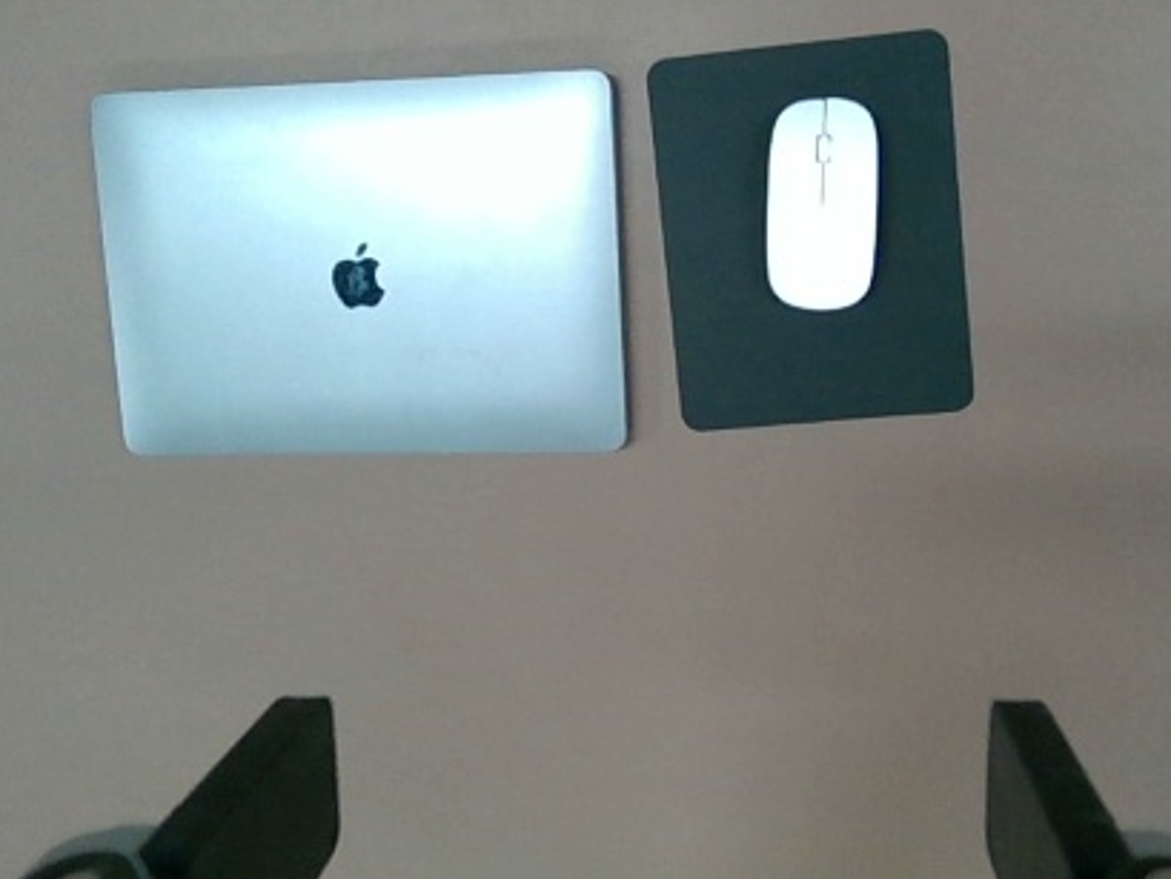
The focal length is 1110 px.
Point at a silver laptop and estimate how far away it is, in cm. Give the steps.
Position in the image: (356, 267)
Opposite edges: (111, 282), (617, 259)
Apparent size = sqrt((617 - 111)^2 + (282 - 259)^2) = 507 px
Actual size: about 30.0 cm
Depth = focal length * actual size / apparent size = 1110 * 30.0 / 507 = 65.7 cm
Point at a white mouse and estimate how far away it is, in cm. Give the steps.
Position in the image: (825, 147)
Opposite edges: (823, 98), (823, 310)
Apparent size = 310 - 98 = 212 px
Actual size: about 11.3 cm
Depth = focal length * actual size / apparent size = 1110 * 11.3 / 212 = 59.2 cm
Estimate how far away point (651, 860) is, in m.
0.668
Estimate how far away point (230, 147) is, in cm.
62.7
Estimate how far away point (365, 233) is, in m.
0.625
